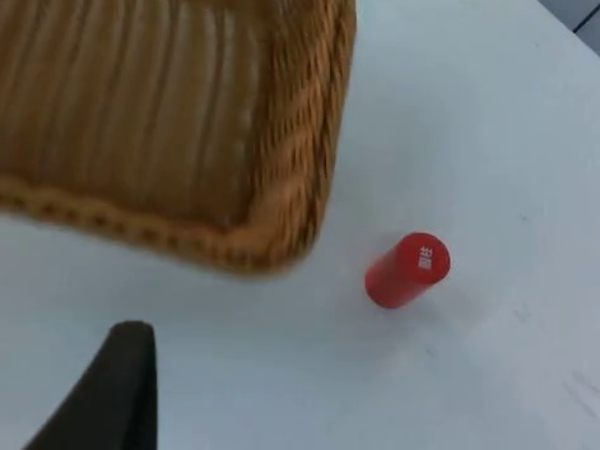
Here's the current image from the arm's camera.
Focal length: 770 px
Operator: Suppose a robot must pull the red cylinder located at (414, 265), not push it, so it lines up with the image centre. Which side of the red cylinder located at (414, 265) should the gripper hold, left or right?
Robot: Left.
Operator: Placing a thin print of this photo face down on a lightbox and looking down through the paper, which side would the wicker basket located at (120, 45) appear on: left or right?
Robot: Right.
